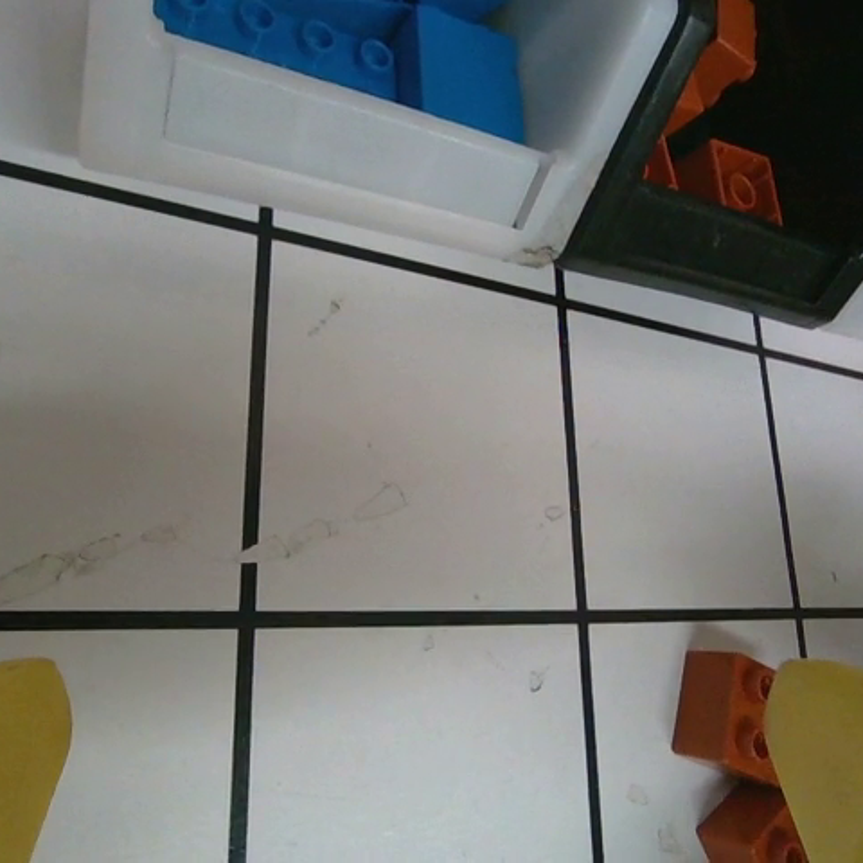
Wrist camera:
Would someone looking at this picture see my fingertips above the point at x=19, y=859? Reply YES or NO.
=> YES.
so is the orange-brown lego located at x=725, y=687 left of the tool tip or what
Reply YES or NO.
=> NO
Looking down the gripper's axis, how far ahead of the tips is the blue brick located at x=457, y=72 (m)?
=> The blue brick located at x=457, y=72: 0.14 meters.
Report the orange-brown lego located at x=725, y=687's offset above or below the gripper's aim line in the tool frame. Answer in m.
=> It's 0.08 meters down.
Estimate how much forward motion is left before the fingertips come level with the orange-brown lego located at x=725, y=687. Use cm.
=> Roughly 8 centimeters.
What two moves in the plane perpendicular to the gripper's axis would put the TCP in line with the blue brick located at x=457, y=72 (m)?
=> Move 0.01 meters right and 0.08 meters up.
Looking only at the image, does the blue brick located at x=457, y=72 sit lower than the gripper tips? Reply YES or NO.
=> NO.
